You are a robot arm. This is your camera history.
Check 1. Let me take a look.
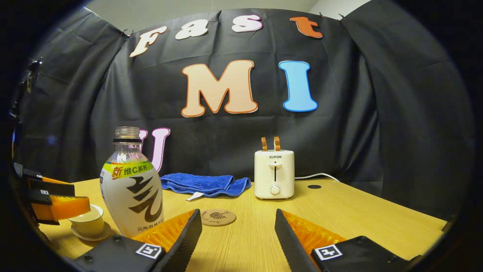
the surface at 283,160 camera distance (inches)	17.5
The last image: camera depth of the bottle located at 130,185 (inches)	4.5
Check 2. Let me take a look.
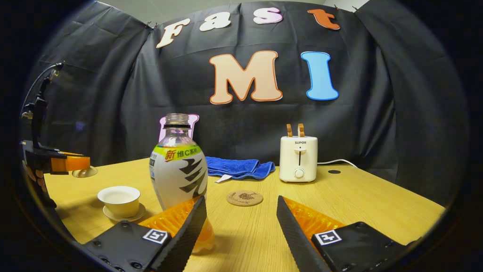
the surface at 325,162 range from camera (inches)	25.8
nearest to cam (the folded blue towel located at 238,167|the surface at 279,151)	folded blue towel located at 238,167
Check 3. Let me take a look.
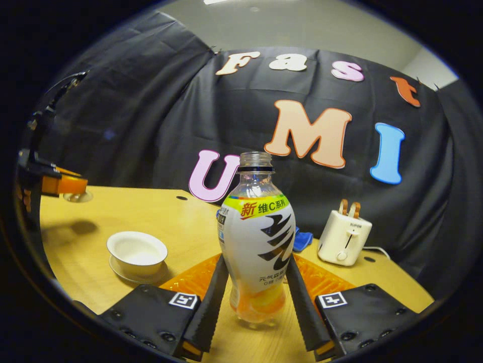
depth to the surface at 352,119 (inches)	22.6
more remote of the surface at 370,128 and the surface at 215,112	surface at 215,112
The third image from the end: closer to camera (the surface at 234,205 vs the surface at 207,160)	surface at 234,205
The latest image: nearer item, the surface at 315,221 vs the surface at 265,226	surface at 265,226
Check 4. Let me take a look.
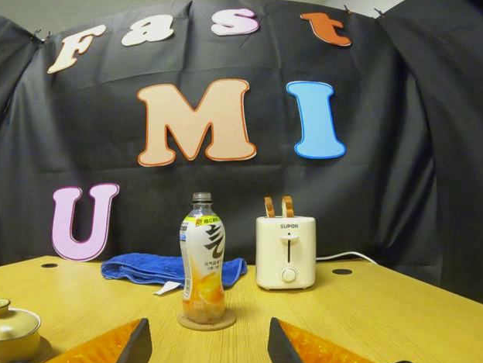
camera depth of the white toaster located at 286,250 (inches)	18.8
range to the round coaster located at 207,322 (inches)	12.6
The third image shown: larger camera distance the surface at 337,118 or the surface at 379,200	surface at 337,118
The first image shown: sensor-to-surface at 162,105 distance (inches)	30.9
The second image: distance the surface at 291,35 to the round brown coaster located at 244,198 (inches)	36.9
